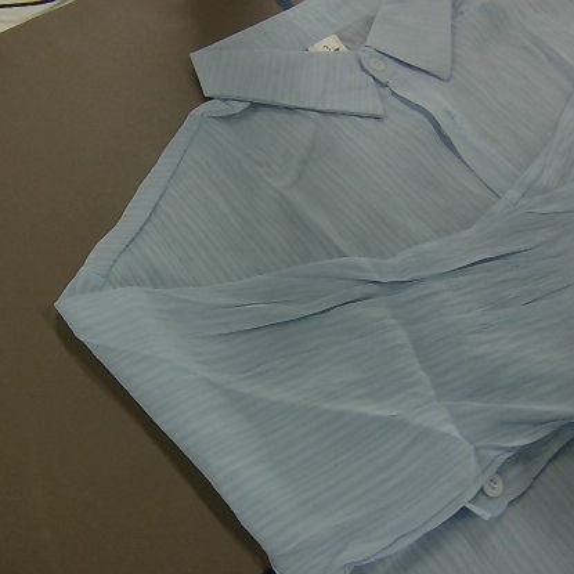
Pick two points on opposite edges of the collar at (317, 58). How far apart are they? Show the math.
Real span ≈ 18.6 cm
Edges: (192, 58), (451, 58)
Span in the image = 451 - 192 = 259 px
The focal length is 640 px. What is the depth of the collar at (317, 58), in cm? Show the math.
Depth = focal length * real span / span in the image = 640 * 18.6 / 259 = 46.0 cm
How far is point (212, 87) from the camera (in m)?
0.441
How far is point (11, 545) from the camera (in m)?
0.310
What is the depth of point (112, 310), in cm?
35.9
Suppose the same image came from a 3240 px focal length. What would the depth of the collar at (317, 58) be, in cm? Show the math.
Depth = focal length * real span / span in the image = 3240 * 18.6 / 259 = 232.7 cm
